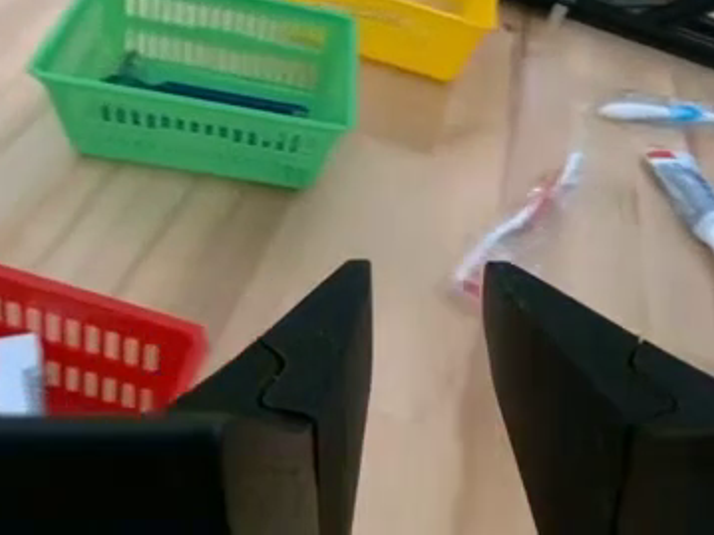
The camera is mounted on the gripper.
If the toothpaste tube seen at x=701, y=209 were removed, would the number of items to the left of the gripper, from the camera's view, go down?
Answer: No.
Which side edge of the frame is the toothpaste tube closest to: left or right?
Answer: Right.
To centre the green basket seen at x=211, y=38 in a zoomed-in view, which direction should the view window pan, right or left?
Answer: Left.
